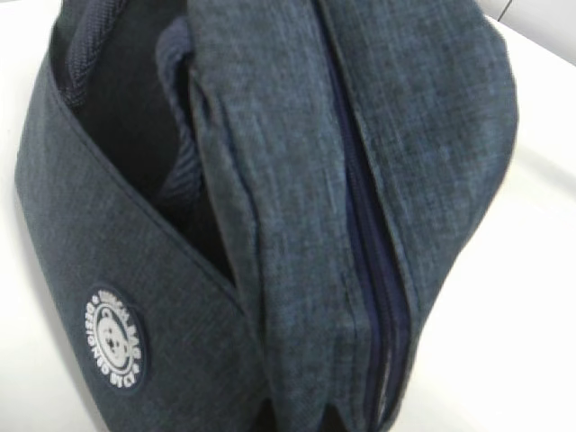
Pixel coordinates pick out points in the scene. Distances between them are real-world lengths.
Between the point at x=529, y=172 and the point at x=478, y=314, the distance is 226 millimeters.
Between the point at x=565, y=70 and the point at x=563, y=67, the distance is 7 millimeters.
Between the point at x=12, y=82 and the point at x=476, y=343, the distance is 389 millimeters.
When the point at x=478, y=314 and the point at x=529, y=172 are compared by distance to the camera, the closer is the point at x=478, y=314.
